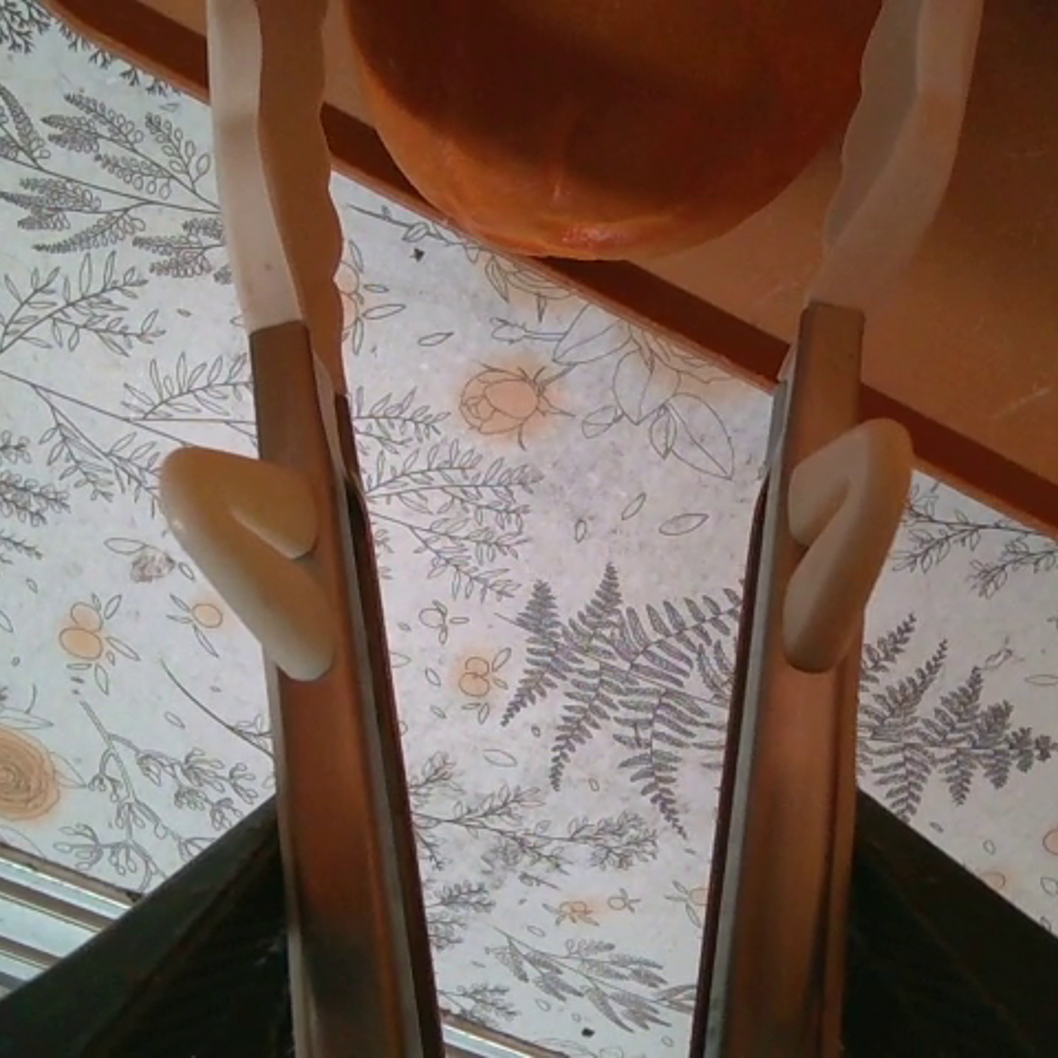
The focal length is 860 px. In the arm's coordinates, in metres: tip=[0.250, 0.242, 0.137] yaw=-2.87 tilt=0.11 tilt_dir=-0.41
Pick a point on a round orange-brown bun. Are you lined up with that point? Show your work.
Round orange-brown bun: pixel (565, 126)
Spot straight below the gripper: (601, 464)
Gap right in the picture ≈ -0.004 m
Gap up in the picture ≈ 0.074 m
Picture right, in the arm's axes = (cos(yaw), sin(yaw)) = (cos(-2.87), sin(-2.87)) = (-0.963, -0.268)
Picture up, in the arm's axes = (-sin(yaw), cos(yaw)) = (0.268, -0.963)
Move = gap right · picture right + gap up · picture up = -0.004 · (-0.963, -0.268) + 0.074 · (0.268, -0.963) = (0.024, -0.070) m
New position = tip + move = (0.250, 0.242) + (0.024, -0.070) = (0.274, 0.172) m
Distance to move = √(0.024² + (-0.070)²) = 0.074 m
Lined up (within 0.02 m)? 0.074 ≥ 0.02, so no
